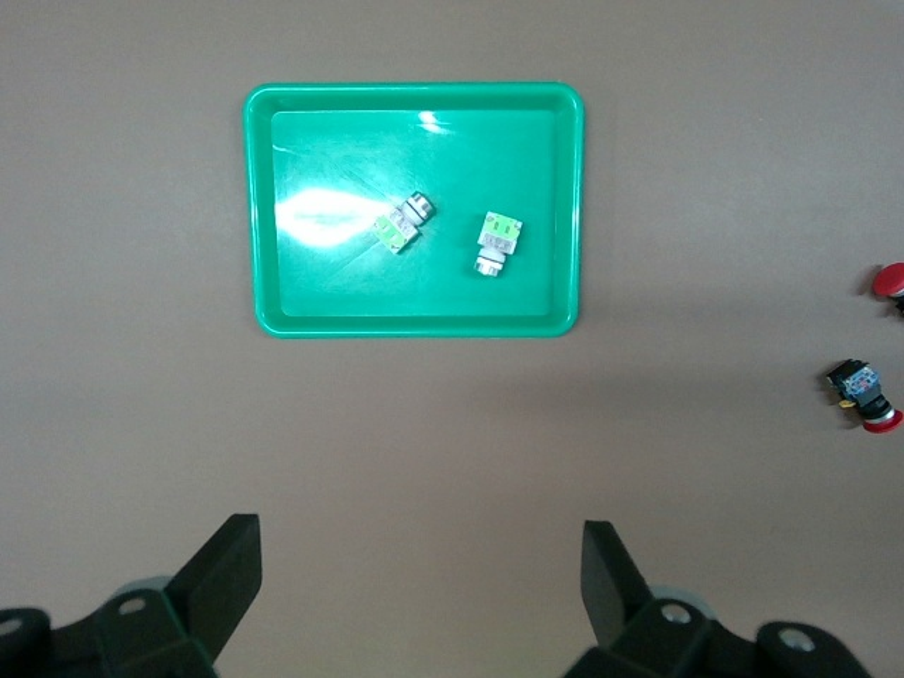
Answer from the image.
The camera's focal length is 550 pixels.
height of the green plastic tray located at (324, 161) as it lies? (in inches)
around 0.9 inches
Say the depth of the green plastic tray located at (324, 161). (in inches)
around 22.4 inches
